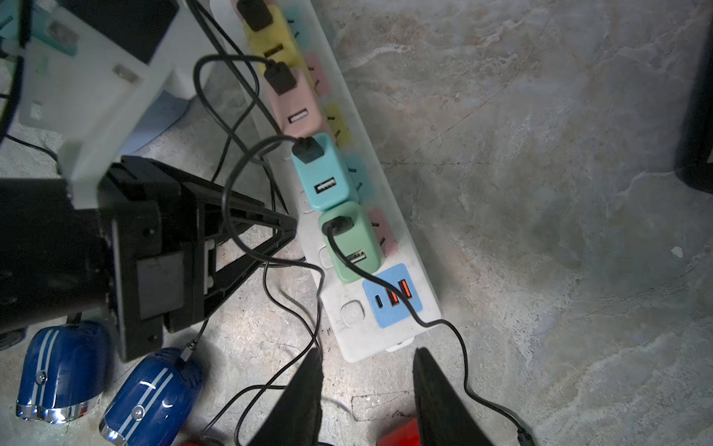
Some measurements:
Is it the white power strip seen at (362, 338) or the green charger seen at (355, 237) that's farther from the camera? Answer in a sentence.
Of the white power strip seen at (362, 338) and the green charger seen at (355, 237), the one farther from the camera is the white power strip.

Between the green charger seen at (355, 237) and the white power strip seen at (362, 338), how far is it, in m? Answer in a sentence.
The segment joining the white power strip seen at (362, 338) and the green charger seen at (355, 237) has a length of 0.080 m.

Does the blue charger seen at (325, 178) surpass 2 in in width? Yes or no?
No.

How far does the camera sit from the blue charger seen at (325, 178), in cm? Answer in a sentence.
In camera coordinates, the blue charger seen at (325, 178) has a depth of 14.4 cm.

